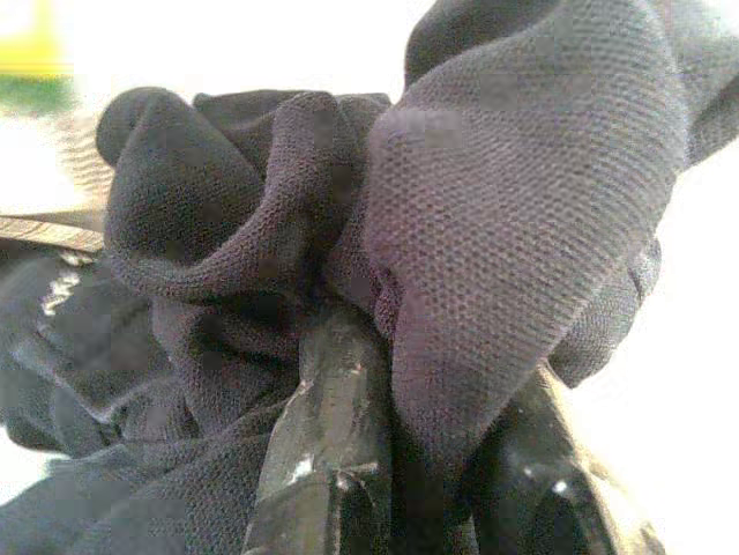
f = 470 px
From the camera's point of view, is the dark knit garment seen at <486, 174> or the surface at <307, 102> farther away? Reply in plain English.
Comparing how far the surface at <307, 102> and the dark knit garment seen at <486, 174> are from the camera, the farther is the surface at <307, 102>.
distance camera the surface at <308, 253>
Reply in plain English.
The surface at <308, 253> lies at roughly 7.9 centimetres from the camera.
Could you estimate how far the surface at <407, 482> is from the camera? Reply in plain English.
Measured from the camera, the surface at <407, 482> is 6.3 centimetres away.
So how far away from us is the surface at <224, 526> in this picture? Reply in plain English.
In camera coordinates, the surface at <224, 526> has a depth of 6.8 centimetres.
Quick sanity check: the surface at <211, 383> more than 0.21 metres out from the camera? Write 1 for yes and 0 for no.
0
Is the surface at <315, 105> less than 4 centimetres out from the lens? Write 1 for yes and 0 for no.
0
